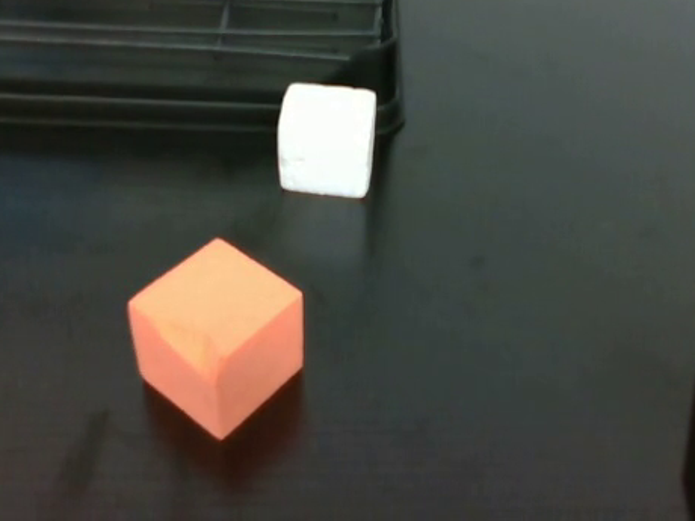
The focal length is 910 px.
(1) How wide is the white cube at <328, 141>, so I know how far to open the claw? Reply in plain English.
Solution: About 40 millimeters, judging by the image.
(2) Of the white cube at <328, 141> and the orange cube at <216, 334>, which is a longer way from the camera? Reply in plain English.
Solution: Farther: the white cube
